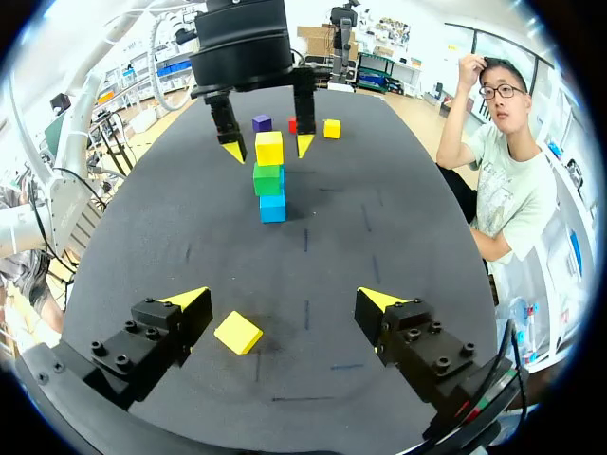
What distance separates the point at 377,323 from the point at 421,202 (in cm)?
27.5

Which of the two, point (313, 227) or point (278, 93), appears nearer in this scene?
point (313, 227)

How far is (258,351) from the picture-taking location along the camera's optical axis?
0.535 feet

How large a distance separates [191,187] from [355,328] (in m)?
0.308

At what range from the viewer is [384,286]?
0.656 feet

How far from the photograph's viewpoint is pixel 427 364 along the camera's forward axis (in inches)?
1.46

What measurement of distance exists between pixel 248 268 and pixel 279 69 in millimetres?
193

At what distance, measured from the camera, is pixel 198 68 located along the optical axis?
91mm

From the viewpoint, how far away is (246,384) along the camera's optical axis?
141mm

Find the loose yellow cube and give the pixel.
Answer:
(236, 332)

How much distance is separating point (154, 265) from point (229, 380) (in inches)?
6.68

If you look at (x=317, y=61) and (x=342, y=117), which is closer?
(x=342, y=117)

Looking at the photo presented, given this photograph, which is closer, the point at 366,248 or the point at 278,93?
the point at 366,248

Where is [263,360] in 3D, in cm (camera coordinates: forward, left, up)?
(15.7, 2.7, -13.4)

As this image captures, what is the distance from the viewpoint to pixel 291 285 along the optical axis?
0.672 ft

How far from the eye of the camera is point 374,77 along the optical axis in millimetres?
2537

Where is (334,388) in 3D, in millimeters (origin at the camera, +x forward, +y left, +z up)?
(138, -40, -159)

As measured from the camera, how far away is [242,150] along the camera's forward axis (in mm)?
223
